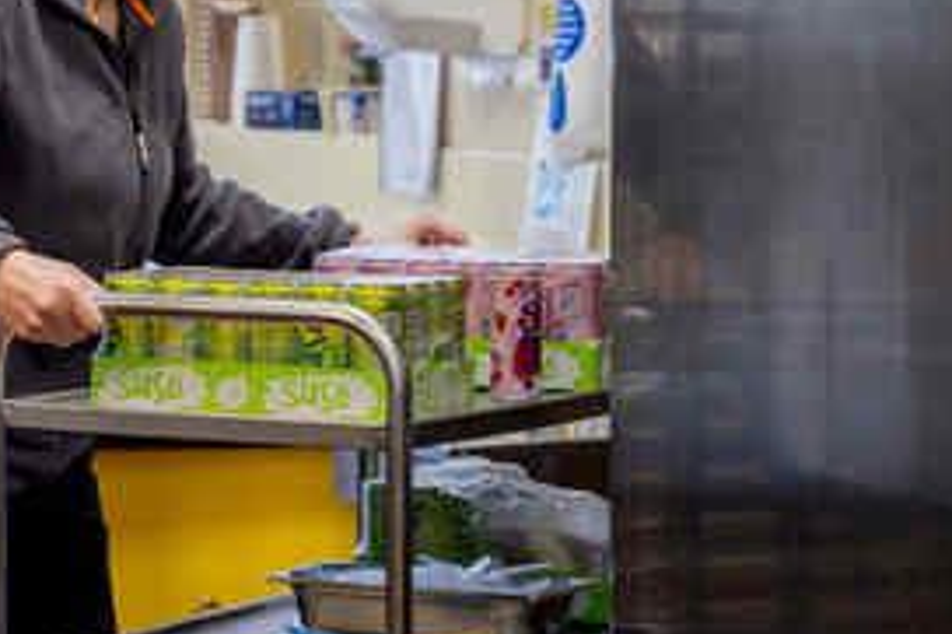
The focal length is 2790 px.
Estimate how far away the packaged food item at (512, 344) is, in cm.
272.1
